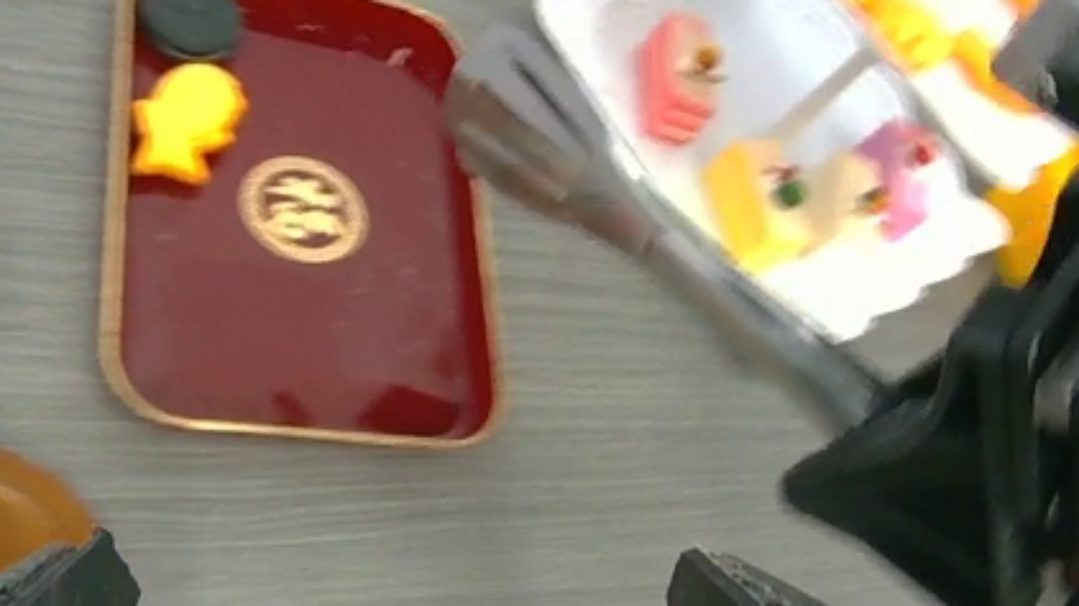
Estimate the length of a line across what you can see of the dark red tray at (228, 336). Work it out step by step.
True size ≈ 17.2 cm
Edges: (112, 189), (485, 207)
Apparent size = √((485 − 112)² + (207 − 189)²) = 373 px
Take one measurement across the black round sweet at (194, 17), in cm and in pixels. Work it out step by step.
True size ≈ 4.6 cm
Edges: (139, 17), (241, 17)
Apparent size = 241 − 139 = 102 px
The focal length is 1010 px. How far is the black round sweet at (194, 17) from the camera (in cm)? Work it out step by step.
Depth = focal length × true size ÷ apparent size = 1010 × 4.6 ÷ 102 = 45.5 cm
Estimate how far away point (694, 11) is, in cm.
60.7
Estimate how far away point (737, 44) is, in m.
0.617
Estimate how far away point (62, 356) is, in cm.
38.6
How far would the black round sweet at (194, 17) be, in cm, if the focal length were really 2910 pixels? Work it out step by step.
Depth = focal length × true size ÷ apparent size = 2910 × 4.6 ÷ 102 = 131.2 cm
